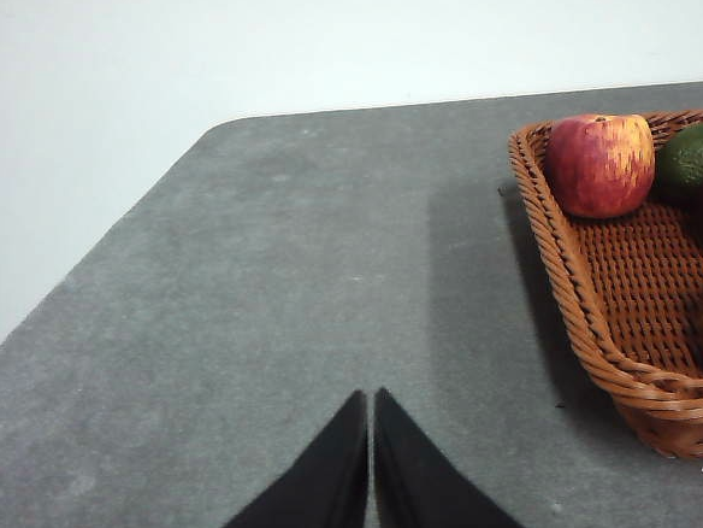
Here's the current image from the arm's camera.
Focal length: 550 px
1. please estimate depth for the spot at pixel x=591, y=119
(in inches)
Approximately 14.0 inches.
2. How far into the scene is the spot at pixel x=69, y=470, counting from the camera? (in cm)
It's about 26.3 centimetres away.
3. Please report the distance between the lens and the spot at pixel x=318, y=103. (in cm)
Maybe 71.5 centimetres.
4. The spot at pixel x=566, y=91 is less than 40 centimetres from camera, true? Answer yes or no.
No
